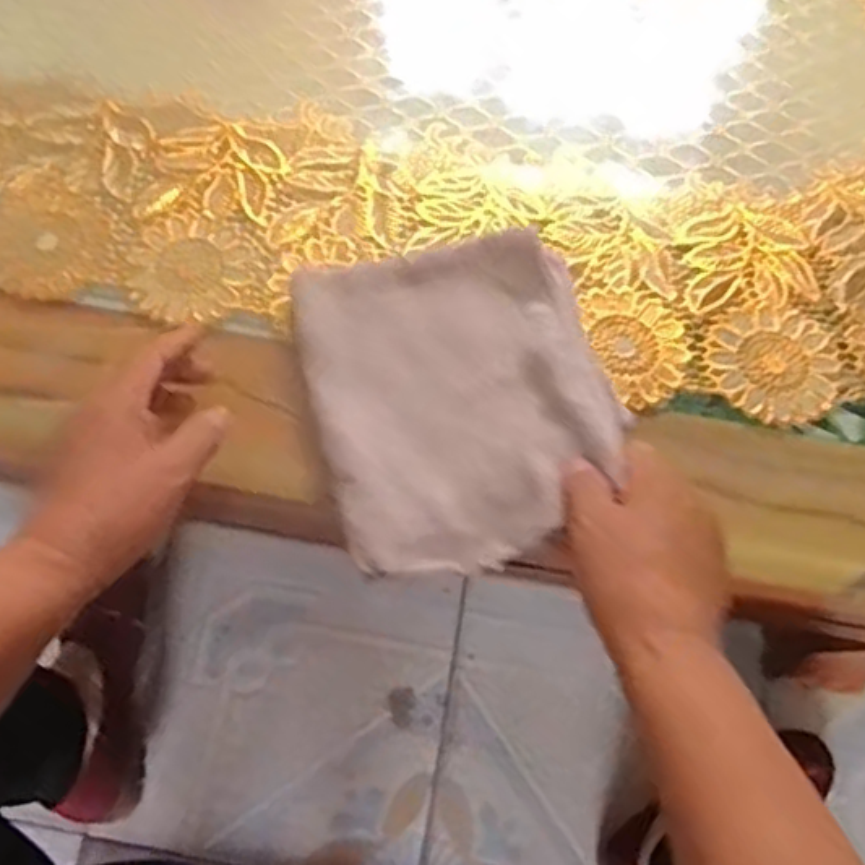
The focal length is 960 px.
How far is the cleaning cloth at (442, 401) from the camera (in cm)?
52.2
